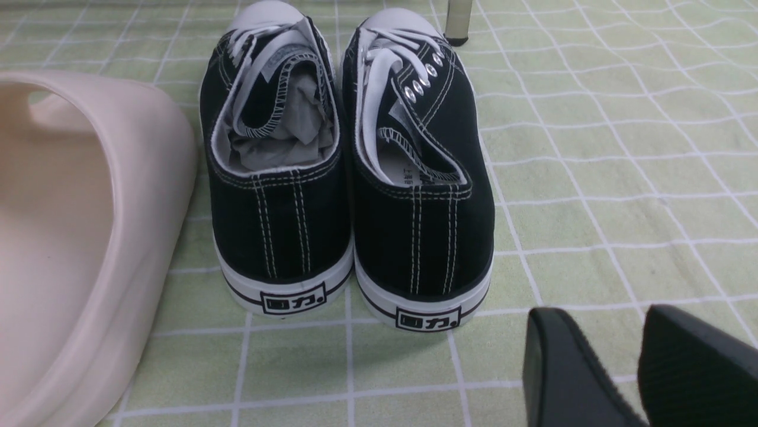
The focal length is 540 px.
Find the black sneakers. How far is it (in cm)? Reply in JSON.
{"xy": [346, 238], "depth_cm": 24.9}
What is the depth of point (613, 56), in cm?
45.7
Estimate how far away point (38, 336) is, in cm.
25.6
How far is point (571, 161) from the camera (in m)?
0.35
